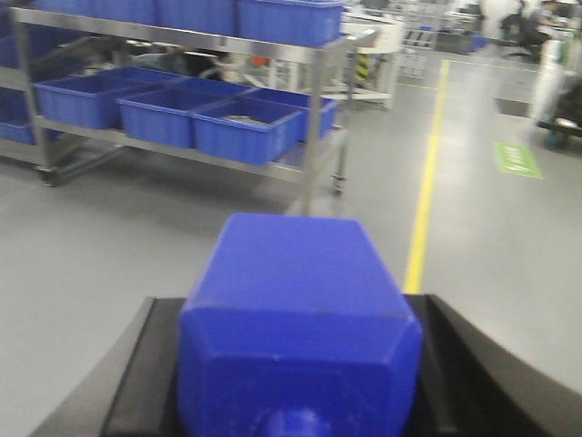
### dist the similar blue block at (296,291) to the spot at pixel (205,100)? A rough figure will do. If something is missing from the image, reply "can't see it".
It comes to 2.5 m.

